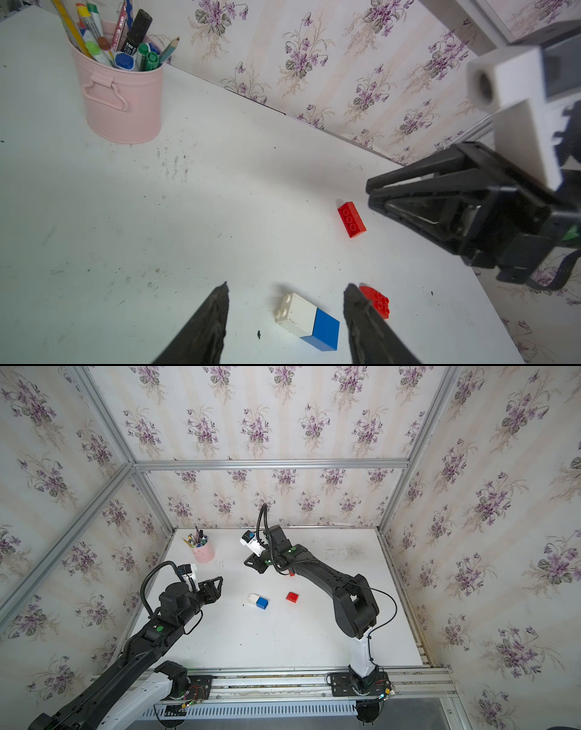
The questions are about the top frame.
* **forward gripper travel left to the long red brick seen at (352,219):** 28 cm
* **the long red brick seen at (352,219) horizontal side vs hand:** right
